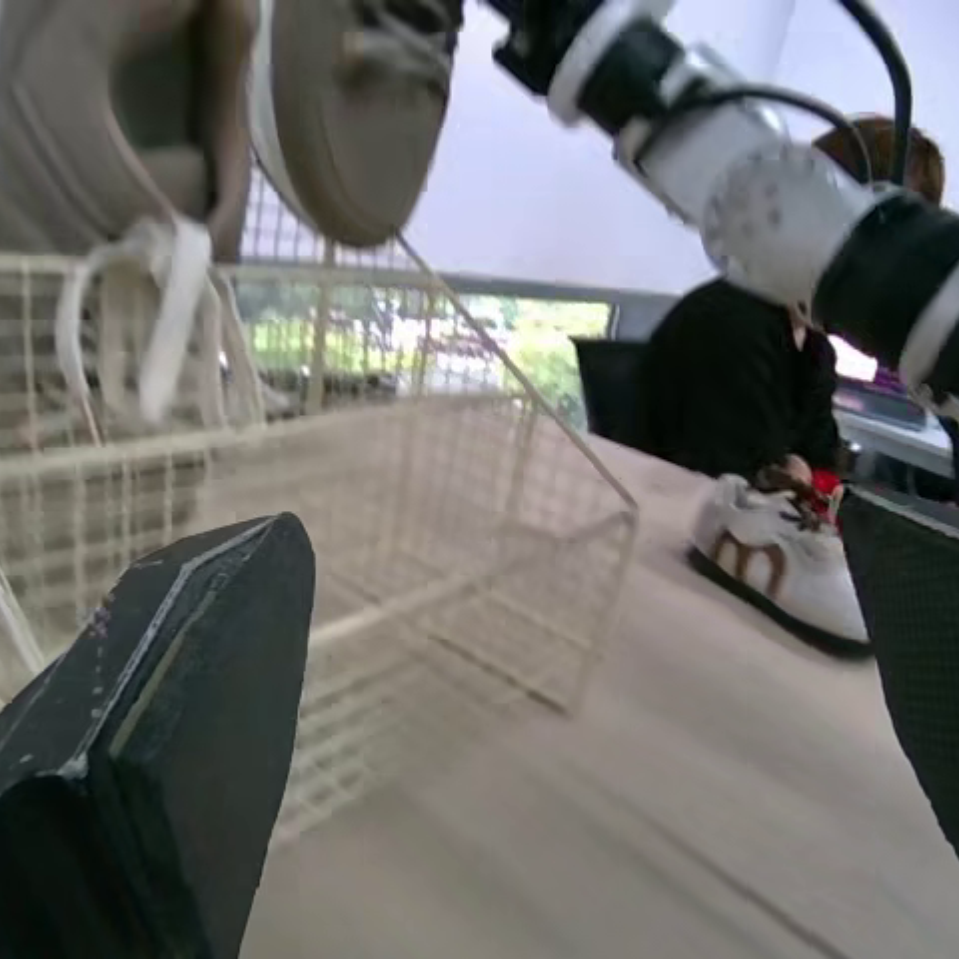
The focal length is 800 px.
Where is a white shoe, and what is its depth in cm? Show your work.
Position in the image: (760, 548)
Edge pixels: (764, 612), (823, 521)
Apparent size = √((823 - 764)² + (612 - 521)²) = 108 px
Physical size ≈ 7.0 cm
Distance = focal length · physical size / apparent size = 800 · 7.0 / 108 = 51.9 cm
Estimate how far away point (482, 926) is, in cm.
25.1
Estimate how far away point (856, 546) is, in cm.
9.5
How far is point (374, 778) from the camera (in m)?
0.305
